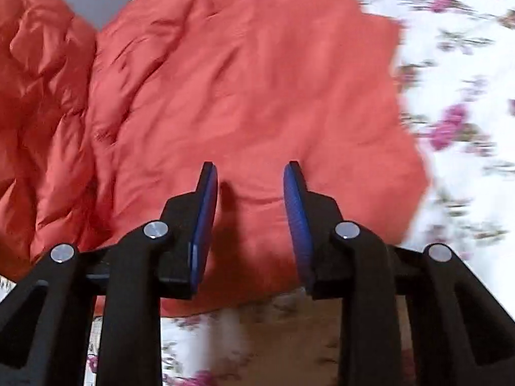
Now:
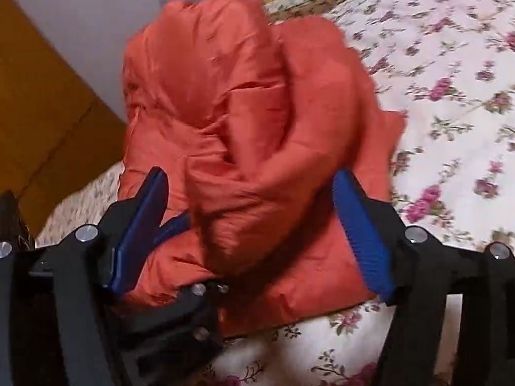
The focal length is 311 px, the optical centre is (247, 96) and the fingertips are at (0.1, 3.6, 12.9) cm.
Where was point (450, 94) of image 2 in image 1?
[455, 7]
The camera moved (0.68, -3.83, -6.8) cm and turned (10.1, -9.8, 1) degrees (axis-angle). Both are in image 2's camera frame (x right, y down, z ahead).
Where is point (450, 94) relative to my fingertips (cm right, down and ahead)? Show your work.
Match in image 1: (455, 7)
Lens distortion: too large to triangulate
Estimated depth ≈ 24.3 cm
Right of the camera ≈ 18.7 cm
Down from the camera ≈ -0.2 cm
From the fingertips = (right, down, depth) - fingertips = (18.7, -0.2, 24.3) - (0.1, 3.6, 12.9) = (18.6, -3.8, 11.4) cm
Between the fingers? no
